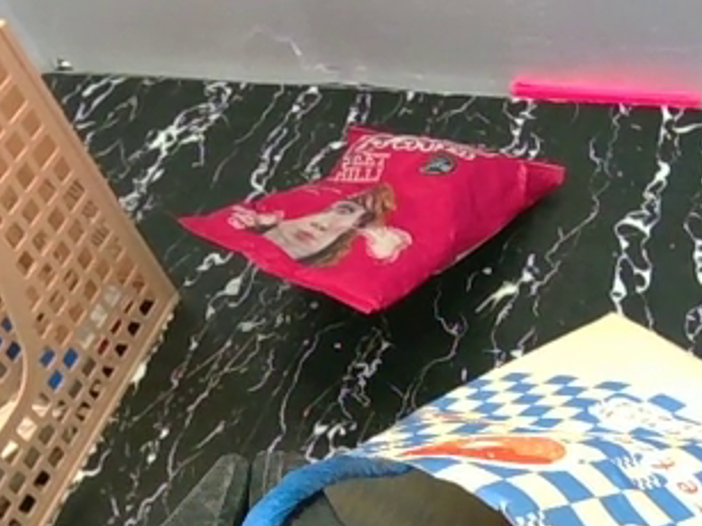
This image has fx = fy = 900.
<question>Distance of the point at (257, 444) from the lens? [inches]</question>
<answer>24.9 in</answer>
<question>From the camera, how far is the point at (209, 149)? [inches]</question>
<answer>34.8 in</answer>
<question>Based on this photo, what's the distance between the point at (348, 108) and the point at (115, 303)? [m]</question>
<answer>0.307 m</answer>
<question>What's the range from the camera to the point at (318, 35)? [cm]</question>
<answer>89.5 cm</answer>
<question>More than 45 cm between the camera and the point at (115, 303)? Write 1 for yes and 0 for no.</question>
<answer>1</answer>
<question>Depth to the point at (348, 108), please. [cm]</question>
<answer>86.6 cm</answer>
